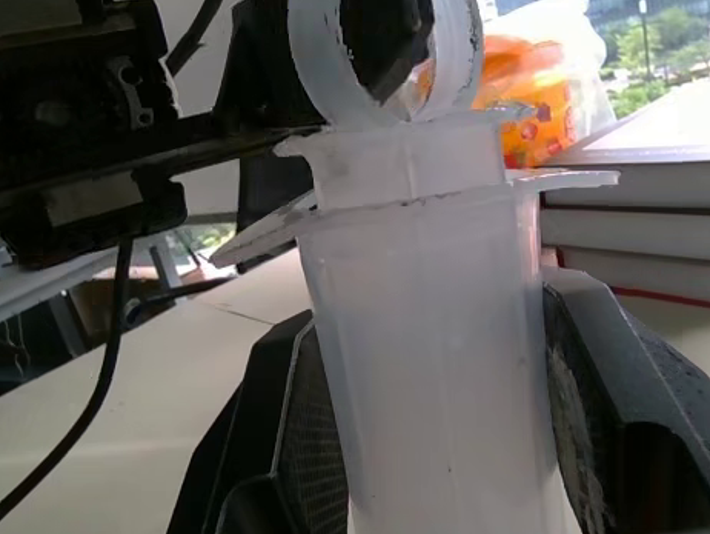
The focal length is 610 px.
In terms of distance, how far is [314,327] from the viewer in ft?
0.305

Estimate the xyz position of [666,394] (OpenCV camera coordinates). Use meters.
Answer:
(0.033, 0.014, 0.063)

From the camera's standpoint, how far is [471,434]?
3.38 inches

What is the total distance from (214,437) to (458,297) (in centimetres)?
3.6

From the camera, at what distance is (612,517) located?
64 millimetres

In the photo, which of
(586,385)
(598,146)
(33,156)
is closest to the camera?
(586,385)

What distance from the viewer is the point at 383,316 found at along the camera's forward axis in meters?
0.083

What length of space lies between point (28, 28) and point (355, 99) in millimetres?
77

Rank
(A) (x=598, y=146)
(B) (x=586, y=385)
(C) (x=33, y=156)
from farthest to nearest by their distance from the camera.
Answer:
(A) (x=598, y=146) → (C) (x=33, y=156) → (B) (x=586, y=385)

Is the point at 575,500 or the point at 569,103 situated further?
the point at 569,103

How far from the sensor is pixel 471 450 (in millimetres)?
87

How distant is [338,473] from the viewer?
0.091m

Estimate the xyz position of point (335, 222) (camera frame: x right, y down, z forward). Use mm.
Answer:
(-3, -6, 84)

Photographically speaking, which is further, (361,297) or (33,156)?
(33,156)

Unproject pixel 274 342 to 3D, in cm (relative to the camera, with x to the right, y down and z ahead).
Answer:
(-1.1, 1.1, 8.6)

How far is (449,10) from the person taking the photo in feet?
0.309

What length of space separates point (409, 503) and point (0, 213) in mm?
99

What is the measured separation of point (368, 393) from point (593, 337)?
0.032 meters

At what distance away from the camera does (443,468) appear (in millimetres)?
88

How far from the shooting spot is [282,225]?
9.0 cm

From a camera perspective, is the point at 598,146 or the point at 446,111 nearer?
the point at 446,111

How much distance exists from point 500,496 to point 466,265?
1.42 inches
